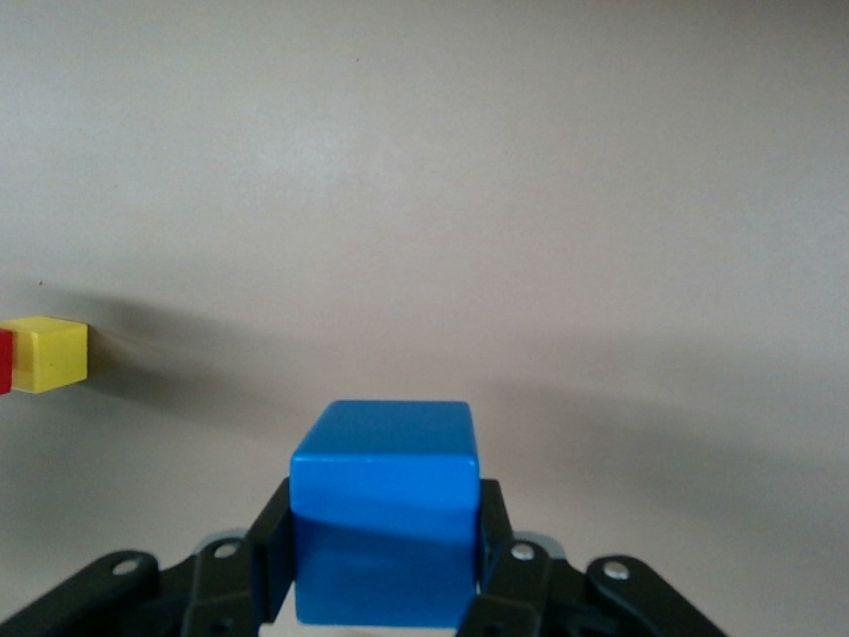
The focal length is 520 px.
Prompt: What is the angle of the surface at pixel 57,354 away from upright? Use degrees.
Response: 1

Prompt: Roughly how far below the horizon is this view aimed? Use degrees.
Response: 77

